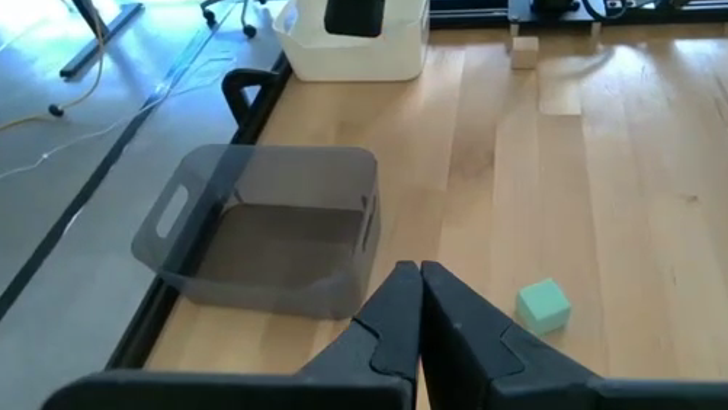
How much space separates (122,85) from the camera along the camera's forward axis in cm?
263.0

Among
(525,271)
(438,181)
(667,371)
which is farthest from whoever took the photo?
(438,181)

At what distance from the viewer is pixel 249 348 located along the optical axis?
0.42m

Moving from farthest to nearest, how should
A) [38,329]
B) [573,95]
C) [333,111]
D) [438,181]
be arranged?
[38,329] → [333,111] → [573,95] → [438,181]

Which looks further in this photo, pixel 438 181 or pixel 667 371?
pixel 438 181

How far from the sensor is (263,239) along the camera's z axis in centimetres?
49.5

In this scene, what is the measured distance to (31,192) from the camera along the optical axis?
2.12m

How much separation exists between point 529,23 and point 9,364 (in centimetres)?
179.7

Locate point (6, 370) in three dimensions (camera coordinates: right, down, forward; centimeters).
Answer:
(-113.5, 52.4, 151.1)

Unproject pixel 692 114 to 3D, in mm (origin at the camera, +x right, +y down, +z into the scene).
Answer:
(361, -100, 504)

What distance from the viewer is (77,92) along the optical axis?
2.66 m

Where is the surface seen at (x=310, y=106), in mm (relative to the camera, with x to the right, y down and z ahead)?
(-72, -132, 634)

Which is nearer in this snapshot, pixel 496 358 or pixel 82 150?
pixel 496 358

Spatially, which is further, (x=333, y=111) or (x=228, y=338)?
(x=333, y=111)

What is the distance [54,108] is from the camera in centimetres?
258.3

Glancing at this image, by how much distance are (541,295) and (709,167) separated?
0.809 ft

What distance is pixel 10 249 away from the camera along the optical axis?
74.63 inches

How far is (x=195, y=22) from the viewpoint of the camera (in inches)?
117.37

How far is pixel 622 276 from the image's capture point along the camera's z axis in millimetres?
397

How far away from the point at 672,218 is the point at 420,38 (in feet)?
1.16

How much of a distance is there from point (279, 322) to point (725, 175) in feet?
1.48

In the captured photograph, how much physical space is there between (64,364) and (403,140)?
4.845ft

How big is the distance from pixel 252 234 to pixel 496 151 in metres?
0.28
